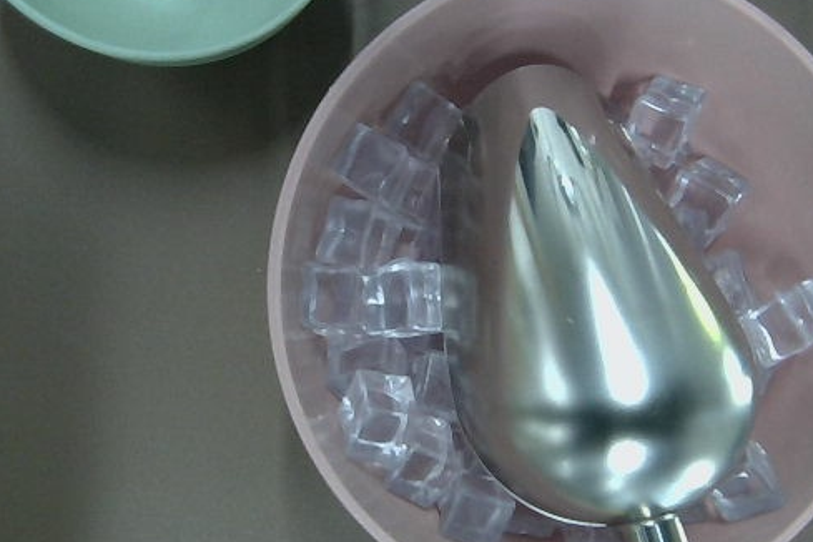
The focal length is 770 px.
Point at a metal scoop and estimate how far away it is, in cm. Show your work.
Position in the image: (606, 384)
Edge pixels: (486, 465), (728, 313)
Size in the image = √((728 − 486)² + (465 − 313)²) = 286 px
Real size ≈ 8.8 cm
Distance = focal length × real size / size in the image = 770 × 8.8 / 286 = 23.7 cm
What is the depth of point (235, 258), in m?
0.31
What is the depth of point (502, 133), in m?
0.26
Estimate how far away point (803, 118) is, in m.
0.26
